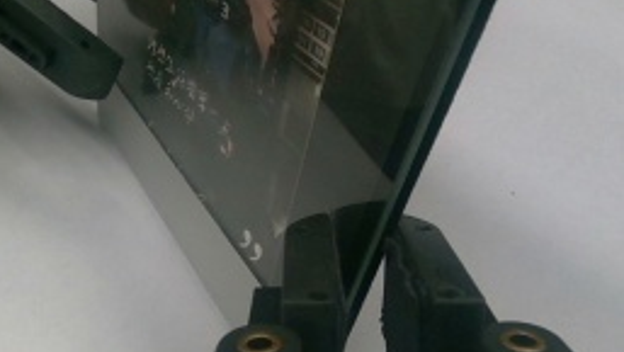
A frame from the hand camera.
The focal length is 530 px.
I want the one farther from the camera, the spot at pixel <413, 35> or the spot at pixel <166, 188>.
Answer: spot at pixel <166, 188>
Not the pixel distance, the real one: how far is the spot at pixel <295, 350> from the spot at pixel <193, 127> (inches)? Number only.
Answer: 4.2
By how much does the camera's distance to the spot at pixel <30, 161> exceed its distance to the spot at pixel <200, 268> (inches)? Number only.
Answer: 1.5
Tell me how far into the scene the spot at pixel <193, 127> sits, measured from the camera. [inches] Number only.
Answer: 6.3
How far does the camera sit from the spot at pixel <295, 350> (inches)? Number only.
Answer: 2.6
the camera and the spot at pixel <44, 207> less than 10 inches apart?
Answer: yes
